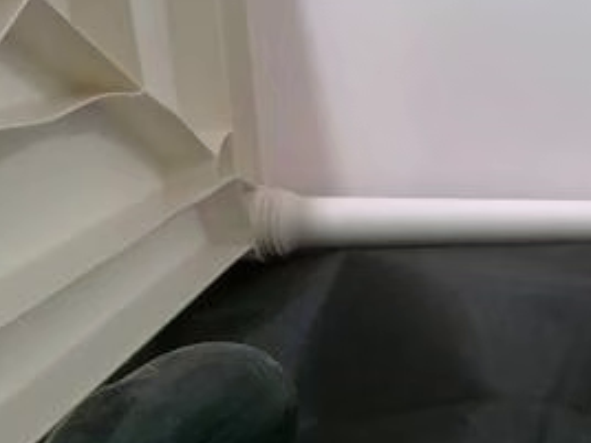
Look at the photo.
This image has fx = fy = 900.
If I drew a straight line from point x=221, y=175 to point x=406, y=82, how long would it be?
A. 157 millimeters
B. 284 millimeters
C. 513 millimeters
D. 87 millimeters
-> A
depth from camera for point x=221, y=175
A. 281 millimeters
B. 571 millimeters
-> B
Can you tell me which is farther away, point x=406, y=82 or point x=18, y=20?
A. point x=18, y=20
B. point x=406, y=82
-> B
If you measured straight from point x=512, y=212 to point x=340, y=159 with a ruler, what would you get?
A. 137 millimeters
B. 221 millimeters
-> A
